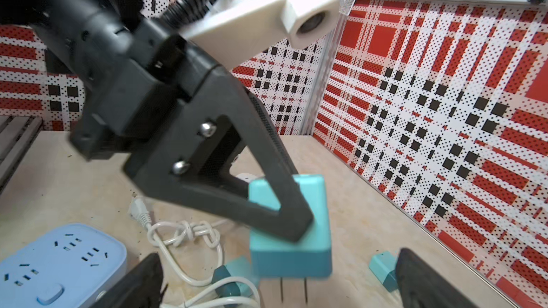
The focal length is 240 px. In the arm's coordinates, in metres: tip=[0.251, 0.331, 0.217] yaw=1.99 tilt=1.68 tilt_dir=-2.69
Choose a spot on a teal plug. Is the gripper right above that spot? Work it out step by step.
Teal plug: at (310, 244)
Where the gripper would land: below the picture
Gap right in the picture ≈ 0.018 m
Gap up in the picture ≈ 0.015 m
Picture right, in the arm's axes = (cos(yaw), sin(yaw)) = (cos(1.99), sin(1.99)) = (-0.407, 0.913)
Picture up, in the arm's axes = (-sin(yaw), cos(yaw)) = (-0.913, -0.407)
Move = gap right × picture right + gap up × picture up = 0.018 × (-0.407, 0.913) + 0.015 × (-0.913, -0.407) = (-0.021, 0.010) m
Goal = tip + move = (0.251, 0.331) + (-0.021, 0.010) = (0.230, 0.341) m
Distance to move = √((-0.021)² + 0.010²) = 0.023 m
Lined up (within 0.02 m)? 0.023 ≥ 0.02, so no
